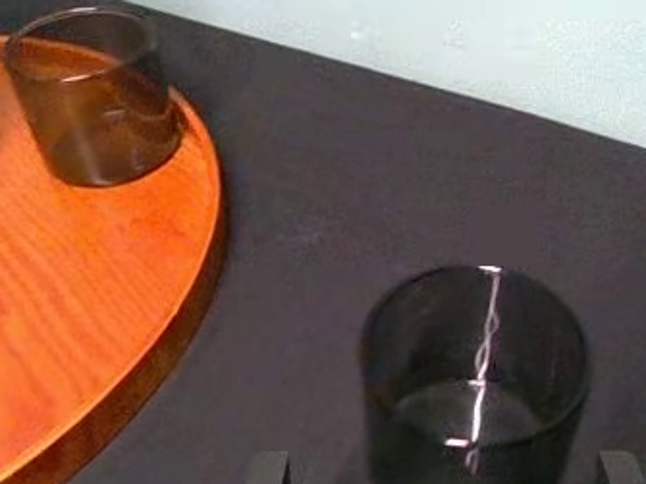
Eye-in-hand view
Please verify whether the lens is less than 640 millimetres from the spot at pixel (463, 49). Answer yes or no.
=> Yes
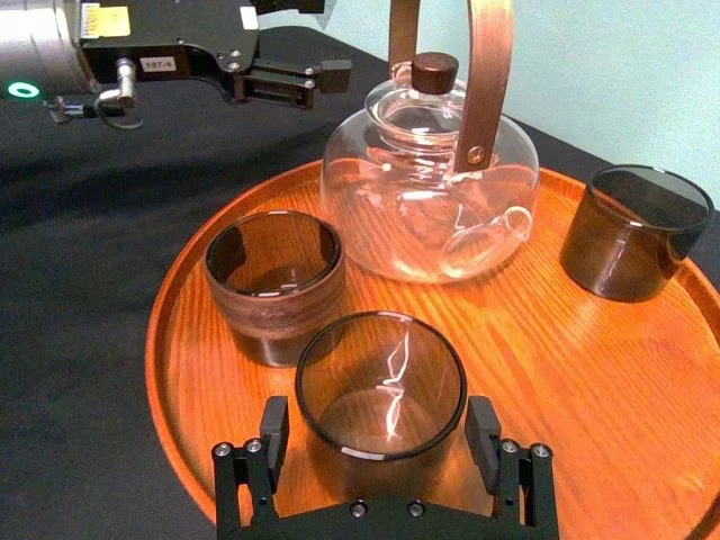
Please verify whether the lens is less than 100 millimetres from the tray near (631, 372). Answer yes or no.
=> No
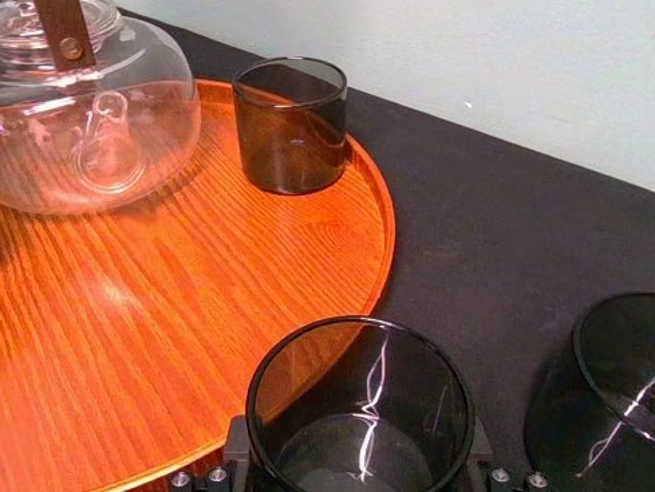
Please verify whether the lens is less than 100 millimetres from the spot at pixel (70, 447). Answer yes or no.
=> No
